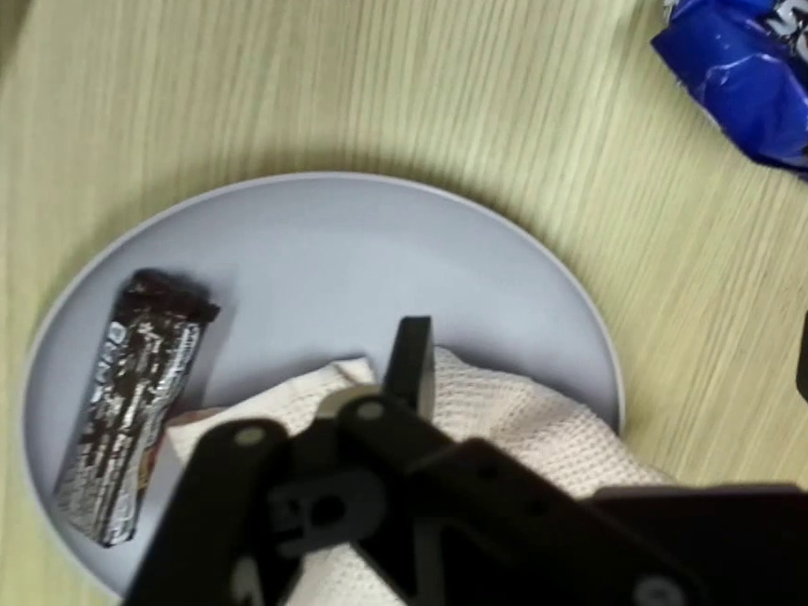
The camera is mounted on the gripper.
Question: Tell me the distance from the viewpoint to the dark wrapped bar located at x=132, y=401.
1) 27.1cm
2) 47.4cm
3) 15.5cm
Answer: 1

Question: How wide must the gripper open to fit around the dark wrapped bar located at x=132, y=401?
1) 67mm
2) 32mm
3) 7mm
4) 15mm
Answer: 2

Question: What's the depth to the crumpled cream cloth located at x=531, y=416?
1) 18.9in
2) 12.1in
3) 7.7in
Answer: 2

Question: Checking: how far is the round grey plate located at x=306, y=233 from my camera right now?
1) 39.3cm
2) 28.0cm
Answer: 2

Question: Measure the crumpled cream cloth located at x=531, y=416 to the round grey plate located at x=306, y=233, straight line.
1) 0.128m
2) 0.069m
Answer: 1

